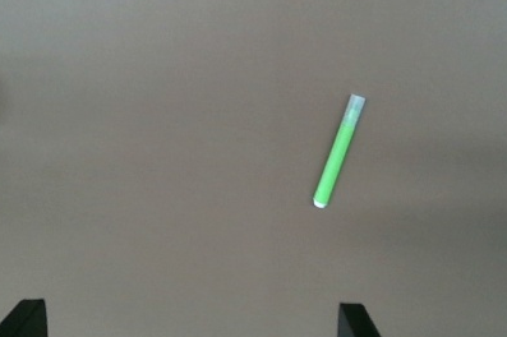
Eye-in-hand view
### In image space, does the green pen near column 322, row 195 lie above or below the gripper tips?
above

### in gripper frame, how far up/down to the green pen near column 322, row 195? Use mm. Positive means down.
+56

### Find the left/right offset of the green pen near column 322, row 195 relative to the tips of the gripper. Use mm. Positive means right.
+118

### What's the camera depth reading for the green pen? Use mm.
558

